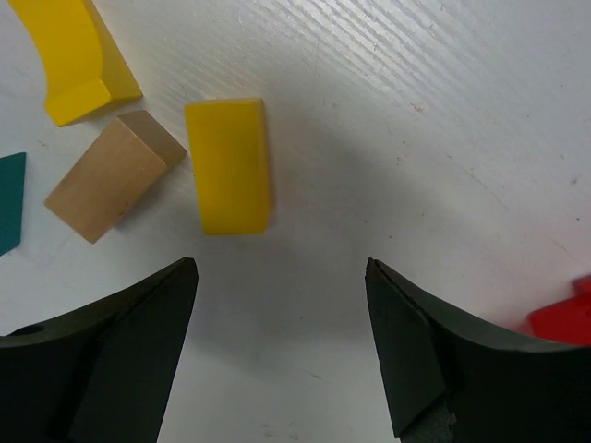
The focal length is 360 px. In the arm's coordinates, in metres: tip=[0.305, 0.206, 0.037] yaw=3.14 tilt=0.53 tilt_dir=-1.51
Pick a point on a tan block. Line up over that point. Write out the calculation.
Tan block: at (134, 151)
Where the gripper would land: (284, 244)
Offset right in the image ≈ -0.053 m
Offset up in the image ≈ 0.048 m
Image right, in the arm's axes = (cos(yaw), sin(yaw)) = (cos(3.14), sin(3.14)) = (-1.000, 0.002)
Image up, in the arm's axes = (-sin(yaw), cos(yaw)) = (-0.002, -1.000)
Move = offset right × image right + offset up × image up = -0.053 × (-1.000, 0.002) + 0.048 × (-0.002, -1.000) = (0.053, -0.048) m
Goal = tip + move = (0.305, 0.206) + (0.053, -0.048) = (0.358, 0.158) m
Length of the move = √(0.053² + (-0.048)²) = 0.072 m
Lined up before moving (within 0.02 m)? 0.072 ≥ 0.02, so no
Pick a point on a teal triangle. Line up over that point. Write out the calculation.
Teal triangle: at (13, 163)
Where the gripper would land: (284, 244)
Offset right in the image ≈ -0.115 m
Offset up in the image ≈ 0.039 m
Image right, in the arm's axes = (cos(yaw), sin(yaw)) = (cos(3.14), sin(3.14)) = (-1.000, 0.002)
Image up, in the arm's axes = (-sin(yaw), cos(yaw)) = (-0.002, -1.000)
Move = offset right × image right + offset up × image up = -0.115 × (-1.000, 0.002) + 0.039 × (-0.002, -1.000) = (0.115, -0.039) m
Goal = tip + move = (0.305, 0.206) + (0.115, -0.039) = (0.420, 0.167) m
Length of the move = √(0.115² + (-0.039)²) = 0.121 m
Lined up before moving (within 0.02 m)? 0.121 ≥ 0.02, so no
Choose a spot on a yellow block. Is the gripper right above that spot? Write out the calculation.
Yellow block: at (226, 128)
Where the gripper would land: (284, 244)
Offset right in the image ≈ -0.018 m
Offset up in the image ≈ 0.056 m
Image right, in the arm's axes = (cos(yaw), sin(yaw)) = (cos(3.14), sin(3.14)) = (-1.000, 0.002)
Image up, in the arm's axes = (-sin(yaw), cos(yaw)) = (-0.002, -1.000)
Move = offset right × image right + offset up × image up = -0.018 × (-1.000, 0.002) + 0.056 × (-0.002, -1.000) = (0.018, -0.056) m
Goal = tip + move = (0.305, 0.206) + (0.018, -0.056) = (0.323, 0.150) m
Length of the move = √(0.018² + (-0.056)²) = 0.059 m
Lined up (within 0.02 m)? 0.059 ≥ 0.02, so no
